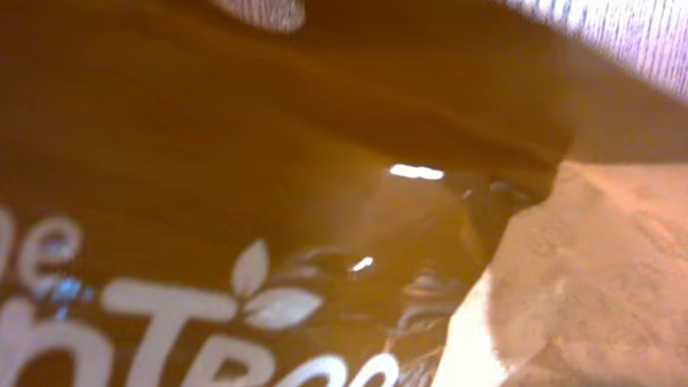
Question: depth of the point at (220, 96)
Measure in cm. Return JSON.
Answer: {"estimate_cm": 9.6}

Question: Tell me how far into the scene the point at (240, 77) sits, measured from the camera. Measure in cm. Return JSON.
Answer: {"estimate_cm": 9.6}

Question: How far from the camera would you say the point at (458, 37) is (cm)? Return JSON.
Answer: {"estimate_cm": 10.3}

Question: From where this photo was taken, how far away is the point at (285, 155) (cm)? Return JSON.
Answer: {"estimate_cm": 10.4}

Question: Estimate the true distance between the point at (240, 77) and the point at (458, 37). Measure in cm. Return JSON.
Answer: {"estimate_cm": 6.0}

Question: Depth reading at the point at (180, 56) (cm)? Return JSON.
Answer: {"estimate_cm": 9.0}

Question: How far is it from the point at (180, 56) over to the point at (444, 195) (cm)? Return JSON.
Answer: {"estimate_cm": 8.7}

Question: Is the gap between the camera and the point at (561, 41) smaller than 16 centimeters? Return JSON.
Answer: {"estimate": true}

